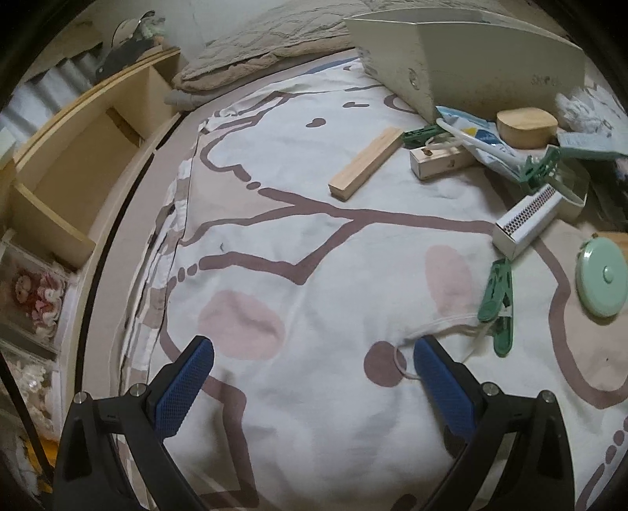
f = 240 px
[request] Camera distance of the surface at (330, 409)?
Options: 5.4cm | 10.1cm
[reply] 10.1cm
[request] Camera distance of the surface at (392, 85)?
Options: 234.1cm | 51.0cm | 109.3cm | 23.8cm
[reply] 23.8cm
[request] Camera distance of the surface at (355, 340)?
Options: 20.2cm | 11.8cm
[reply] 11.8cm
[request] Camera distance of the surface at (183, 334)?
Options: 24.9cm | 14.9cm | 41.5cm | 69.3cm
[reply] 14.9cm
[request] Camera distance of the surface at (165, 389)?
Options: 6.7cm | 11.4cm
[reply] 6.7cm
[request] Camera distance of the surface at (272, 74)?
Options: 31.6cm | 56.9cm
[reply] 56.9cm
